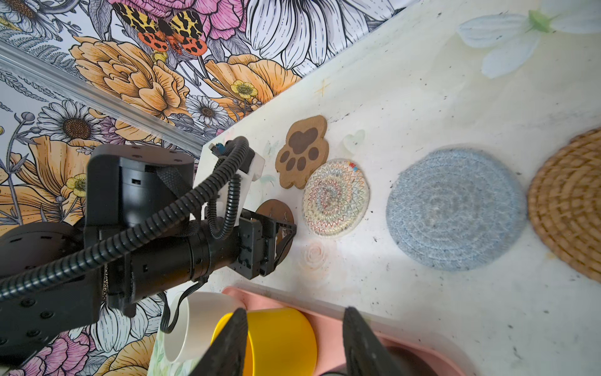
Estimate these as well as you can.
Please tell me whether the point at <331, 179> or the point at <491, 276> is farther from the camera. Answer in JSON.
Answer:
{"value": "point at <331, 179>"}
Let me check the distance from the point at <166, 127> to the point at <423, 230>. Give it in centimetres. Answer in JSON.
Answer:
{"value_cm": 78.7}
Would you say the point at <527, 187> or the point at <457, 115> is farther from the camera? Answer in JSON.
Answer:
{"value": "point at <457, 115>"}
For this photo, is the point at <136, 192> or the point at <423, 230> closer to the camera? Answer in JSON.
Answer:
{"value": "point at <136, 192>"}
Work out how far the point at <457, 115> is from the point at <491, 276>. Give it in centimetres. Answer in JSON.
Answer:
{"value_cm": 14.5}
